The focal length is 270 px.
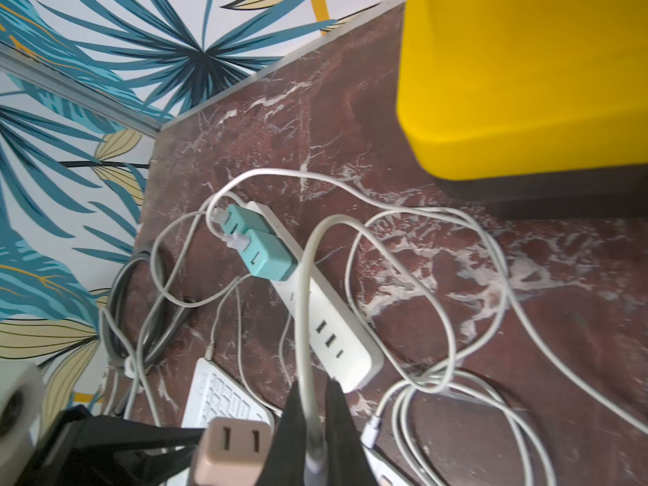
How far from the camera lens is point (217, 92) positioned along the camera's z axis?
1.679 feet

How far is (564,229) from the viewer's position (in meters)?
0.183

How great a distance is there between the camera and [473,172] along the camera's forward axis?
9.1cm

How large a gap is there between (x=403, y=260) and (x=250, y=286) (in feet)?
0.639

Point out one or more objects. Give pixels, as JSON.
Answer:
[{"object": "white cable", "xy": [300, 294]}]

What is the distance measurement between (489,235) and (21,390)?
0.284m

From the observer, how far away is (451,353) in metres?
0.203

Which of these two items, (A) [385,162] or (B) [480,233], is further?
(A) [385,162]

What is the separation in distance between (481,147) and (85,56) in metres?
0.664

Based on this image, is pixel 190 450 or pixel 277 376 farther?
pixel 277 376

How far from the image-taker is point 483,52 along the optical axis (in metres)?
0.064

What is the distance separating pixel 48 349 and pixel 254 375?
513mm

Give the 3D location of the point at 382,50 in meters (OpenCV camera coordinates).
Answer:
(0.061, -0.190, 0.289)

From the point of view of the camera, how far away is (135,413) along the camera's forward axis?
0.450 meters

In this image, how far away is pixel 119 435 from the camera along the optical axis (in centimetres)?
16.5

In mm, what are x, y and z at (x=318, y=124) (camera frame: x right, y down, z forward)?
(-7, -132, 322)

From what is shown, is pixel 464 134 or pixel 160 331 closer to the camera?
pixel 464 134

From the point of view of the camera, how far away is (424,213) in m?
0.228
